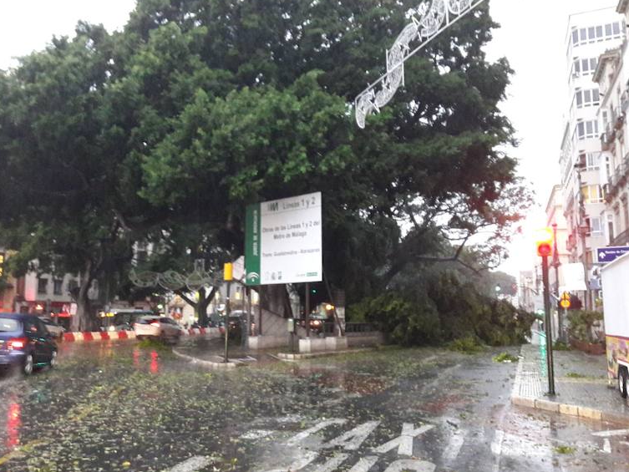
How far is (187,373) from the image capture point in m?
18.3

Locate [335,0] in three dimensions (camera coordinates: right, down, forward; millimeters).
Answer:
(919, -10341, 27724)

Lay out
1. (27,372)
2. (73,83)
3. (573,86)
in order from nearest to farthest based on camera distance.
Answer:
1. (27,372)
2. (73,83)
3. (573,86)

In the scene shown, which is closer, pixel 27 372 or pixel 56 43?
pixel 27 372

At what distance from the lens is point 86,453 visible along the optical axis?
7808mm

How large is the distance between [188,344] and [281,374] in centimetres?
1709

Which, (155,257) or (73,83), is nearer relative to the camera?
(73,83)

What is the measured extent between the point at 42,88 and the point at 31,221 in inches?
372

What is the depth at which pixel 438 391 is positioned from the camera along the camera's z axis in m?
14.4

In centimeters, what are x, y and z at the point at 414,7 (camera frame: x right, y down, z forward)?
(454, -1032, 2855)

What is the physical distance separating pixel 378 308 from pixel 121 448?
25.4m

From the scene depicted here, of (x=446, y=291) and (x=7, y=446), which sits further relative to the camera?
(x=446, y=291)

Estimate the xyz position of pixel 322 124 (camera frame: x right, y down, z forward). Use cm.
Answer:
(26, -387, 2202)

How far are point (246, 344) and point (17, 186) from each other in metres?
12.2

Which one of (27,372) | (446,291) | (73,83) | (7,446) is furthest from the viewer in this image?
(446,291)

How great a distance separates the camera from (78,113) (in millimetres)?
24715

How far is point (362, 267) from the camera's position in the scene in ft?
105

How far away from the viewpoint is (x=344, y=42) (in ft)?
88.5

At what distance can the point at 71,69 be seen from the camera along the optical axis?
2427 cm

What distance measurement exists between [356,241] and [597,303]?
12184 millimetres

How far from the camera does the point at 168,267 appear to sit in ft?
94.9

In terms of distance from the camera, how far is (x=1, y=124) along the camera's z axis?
2471 cm

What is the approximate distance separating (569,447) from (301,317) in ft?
86.5
